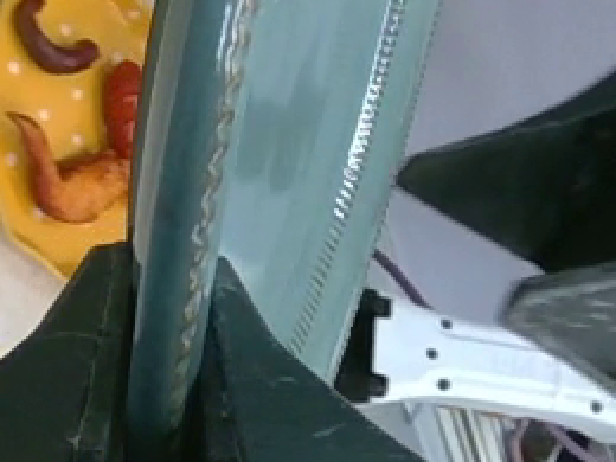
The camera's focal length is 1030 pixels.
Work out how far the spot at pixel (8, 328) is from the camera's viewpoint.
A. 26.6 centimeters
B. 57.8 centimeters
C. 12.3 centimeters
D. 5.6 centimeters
B.
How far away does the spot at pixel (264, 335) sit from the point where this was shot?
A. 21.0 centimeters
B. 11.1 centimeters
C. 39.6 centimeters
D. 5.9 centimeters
B.
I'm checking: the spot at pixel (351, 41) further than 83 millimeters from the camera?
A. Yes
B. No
A.
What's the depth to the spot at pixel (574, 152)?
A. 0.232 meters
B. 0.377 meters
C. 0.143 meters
B.
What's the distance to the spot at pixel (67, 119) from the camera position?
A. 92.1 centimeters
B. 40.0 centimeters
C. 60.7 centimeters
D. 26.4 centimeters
C.
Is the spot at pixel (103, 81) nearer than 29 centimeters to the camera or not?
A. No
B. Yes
A.
